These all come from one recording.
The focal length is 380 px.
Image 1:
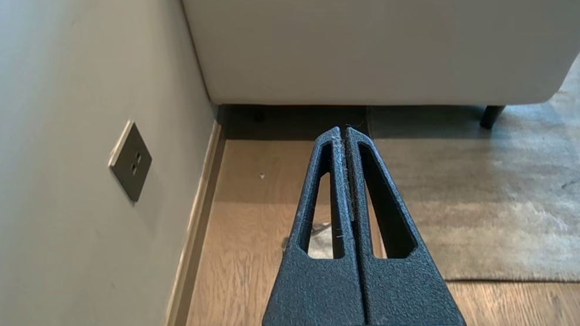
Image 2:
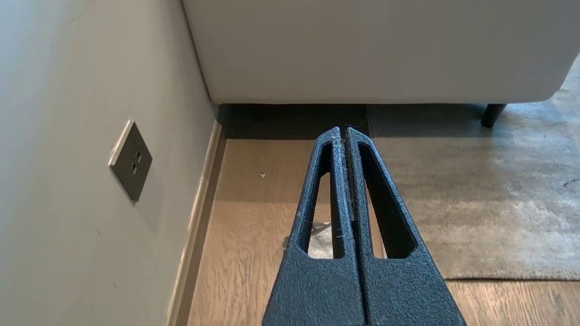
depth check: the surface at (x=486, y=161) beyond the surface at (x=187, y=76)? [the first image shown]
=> Yes
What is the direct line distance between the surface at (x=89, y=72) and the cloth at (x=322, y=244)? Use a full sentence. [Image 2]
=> The direct distance between the surface at (x=89, y=72) and the cloth at (x=322, y=244) works out to 50.6 cm.
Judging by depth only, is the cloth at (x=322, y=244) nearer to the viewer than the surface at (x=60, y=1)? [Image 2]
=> No
